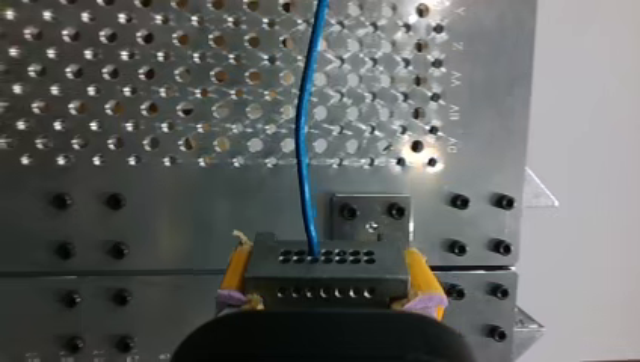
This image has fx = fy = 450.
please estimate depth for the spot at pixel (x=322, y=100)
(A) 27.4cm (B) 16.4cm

(A)

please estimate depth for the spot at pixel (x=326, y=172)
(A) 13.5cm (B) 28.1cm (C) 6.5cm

(B)

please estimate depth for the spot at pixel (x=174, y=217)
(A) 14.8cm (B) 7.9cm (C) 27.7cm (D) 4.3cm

(C)

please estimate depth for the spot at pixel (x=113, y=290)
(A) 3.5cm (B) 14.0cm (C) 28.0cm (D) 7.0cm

(C)

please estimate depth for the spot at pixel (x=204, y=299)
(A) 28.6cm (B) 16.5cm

(A)

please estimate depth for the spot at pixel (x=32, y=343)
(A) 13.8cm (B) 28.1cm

(B)

